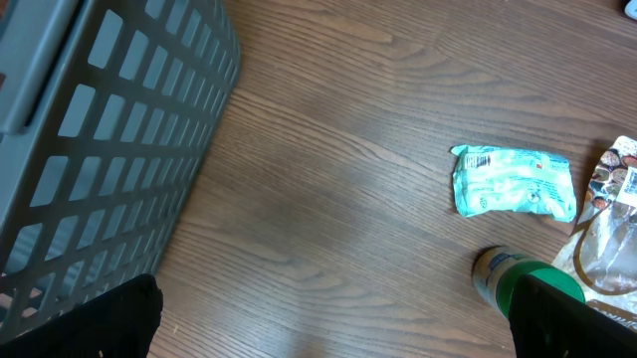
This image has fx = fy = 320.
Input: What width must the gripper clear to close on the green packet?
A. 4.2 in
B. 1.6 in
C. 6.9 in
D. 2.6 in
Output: D. 2.6 in
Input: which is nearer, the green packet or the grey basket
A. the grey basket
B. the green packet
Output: A. the grey basket
